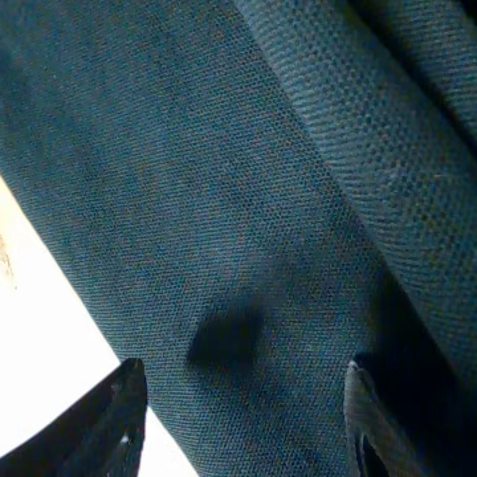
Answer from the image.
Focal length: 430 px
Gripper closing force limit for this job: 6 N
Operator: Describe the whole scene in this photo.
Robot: A dark blue woven fabric fills most of the view, with a raised fold running down the right side. A bright, whitish surface shows at the lower left. Two dark gripper fingertips poke in at the bottom edge, and a soft shadow falls on the cloth.
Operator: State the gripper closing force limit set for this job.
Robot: 6 N
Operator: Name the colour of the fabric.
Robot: The fabric is dark blue, with a slight teal tint.
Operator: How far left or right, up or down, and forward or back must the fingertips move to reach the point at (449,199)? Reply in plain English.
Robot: Using the gripper's own axes, the move from the fingertips to the point at (449,199) is 3 cm right, 5 cm up and 0 cm back.
